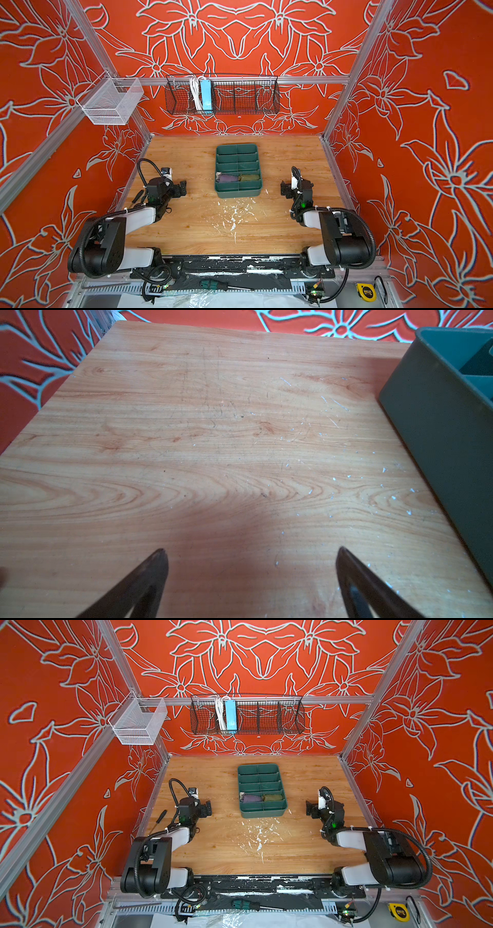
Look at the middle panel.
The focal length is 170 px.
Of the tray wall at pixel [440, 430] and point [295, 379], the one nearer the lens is the tray wall at pixel [440, 430].
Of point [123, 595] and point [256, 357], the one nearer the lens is point [123, 595].
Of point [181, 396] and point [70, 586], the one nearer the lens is point [70, 586].
